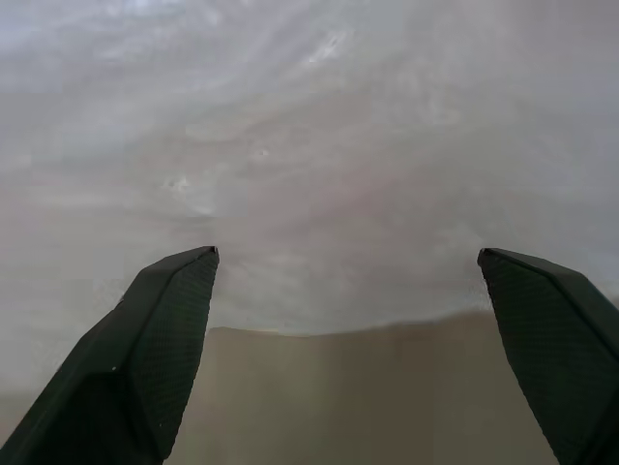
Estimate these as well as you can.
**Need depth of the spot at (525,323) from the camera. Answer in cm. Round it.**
That's 8 cm.

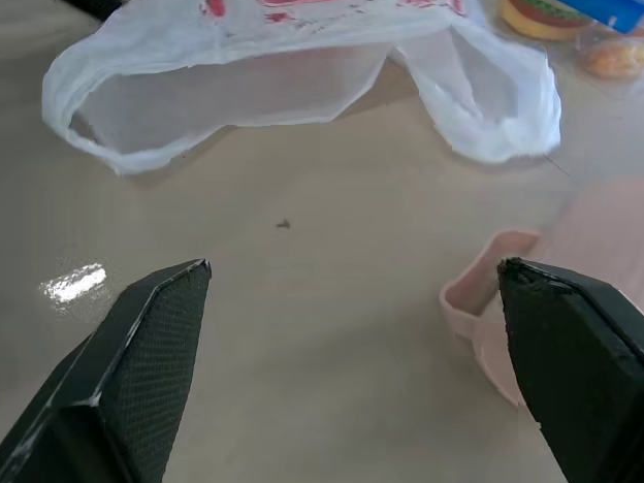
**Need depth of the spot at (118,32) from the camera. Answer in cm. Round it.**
That's 25 cm.

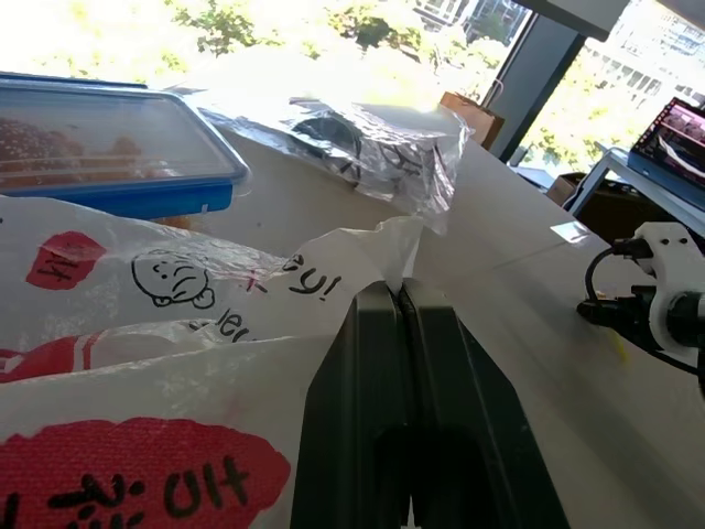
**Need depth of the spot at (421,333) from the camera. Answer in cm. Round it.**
That's 7 cm.

